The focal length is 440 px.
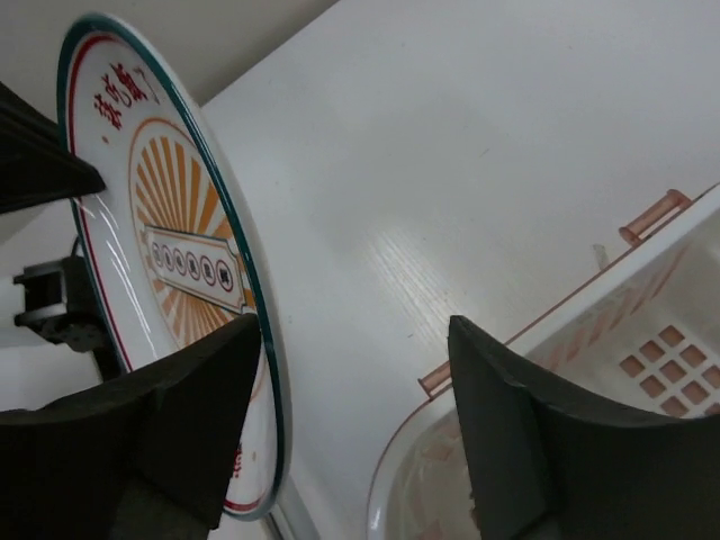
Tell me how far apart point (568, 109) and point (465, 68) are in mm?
143

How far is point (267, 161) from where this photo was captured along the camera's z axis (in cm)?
60.0

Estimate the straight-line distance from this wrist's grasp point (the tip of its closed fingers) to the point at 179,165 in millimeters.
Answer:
89

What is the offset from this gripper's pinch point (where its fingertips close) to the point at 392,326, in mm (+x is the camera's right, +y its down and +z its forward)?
(29, 44, 319)

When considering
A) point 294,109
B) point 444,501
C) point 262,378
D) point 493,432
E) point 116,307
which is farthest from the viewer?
point 294,109

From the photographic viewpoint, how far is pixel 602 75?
49.9 centimetres

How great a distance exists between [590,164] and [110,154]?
0.444m

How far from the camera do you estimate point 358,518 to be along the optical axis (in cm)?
41.4

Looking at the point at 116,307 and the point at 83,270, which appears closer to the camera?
the point at 116,307

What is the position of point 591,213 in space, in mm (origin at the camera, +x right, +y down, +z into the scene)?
(227, -55, 450)

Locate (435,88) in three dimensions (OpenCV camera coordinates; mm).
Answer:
(84, -228, 561)

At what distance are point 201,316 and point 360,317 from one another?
0.296 metres

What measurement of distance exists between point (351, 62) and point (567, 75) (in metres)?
0.285

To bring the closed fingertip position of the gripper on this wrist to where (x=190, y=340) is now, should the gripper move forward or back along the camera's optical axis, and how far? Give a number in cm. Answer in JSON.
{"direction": "forward", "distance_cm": 6.2}

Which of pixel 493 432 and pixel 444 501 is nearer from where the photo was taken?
pixel 493 432

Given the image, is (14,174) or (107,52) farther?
(14,174)

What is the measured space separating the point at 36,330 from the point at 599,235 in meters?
0.566

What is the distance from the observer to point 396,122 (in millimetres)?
559

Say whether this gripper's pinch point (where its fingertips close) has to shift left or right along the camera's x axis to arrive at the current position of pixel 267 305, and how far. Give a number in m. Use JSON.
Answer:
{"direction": "left", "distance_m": 0.020}

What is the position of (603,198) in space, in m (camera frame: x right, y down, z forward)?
(0.241, -0.070, 0.451)

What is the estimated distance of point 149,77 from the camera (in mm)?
150

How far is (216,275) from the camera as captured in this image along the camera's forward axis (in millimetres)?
168

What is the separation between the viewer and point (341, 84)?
0.608 m

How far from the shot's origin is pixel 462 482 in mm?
390

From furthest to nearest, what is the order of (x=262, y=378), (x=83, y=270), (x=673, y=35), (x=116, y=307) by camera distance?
(x=673, y=35), (x=83, y=270), (x=116, y=307), (x=262, y=378)

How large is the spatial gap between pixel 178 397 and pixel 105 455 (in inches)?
0.91

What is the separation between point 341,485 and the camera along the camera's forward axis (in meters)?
0.429
